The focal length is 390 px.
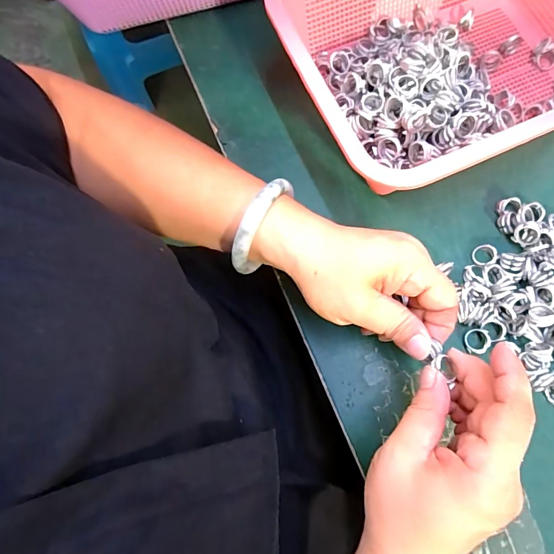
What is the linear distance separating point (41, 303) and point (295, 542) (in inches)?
11.25

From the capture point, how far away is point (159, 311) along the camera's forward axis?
0.640 feet

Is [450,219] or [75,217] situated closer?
[75,217]

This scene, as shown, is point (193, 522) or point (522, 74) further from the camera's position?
point (522, 74)

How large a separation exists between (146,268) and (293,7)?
0.234 m

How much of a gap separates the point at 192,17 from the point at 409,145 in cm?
23.7

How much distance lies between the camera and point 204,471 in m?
0.188

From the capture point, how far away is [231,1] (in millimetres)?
368

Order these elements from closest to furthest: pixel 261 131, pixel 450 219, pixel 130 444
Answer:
1. pixel 130 444
2. pixel 450 219
3. pixel 261 131

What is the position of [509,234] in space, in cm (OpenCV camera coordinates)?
(18.4, -3.3, 28.6)

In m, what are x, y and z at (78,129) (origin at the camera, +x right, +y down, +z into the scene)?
(-0.121, -0.093, 0.269)

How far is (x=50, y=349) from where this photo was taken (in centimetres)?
15.8

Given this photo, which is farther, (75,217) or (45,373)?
(75,217)

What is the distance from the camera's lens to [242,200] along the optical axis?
24.8cm

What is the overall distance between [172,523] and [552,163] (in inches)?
14.46

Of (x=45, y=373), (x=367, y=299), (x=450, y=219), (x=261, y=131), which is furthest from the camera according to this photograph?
(x=261, y=131)

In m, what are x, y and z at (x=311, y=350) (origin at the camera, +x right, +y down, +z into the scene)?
(0.028, 0.054, 0.286)

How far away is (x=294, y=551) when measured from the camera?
320 mm

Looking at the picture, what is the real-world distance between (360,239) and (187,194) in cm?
11.4

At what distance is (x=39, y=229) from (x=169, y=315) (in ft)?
0.208

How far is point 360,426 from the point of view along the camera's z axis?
0.268m

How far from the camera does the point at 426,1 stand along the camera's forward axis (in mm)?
336

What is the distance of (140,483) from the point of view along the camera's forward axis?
0.554 feet
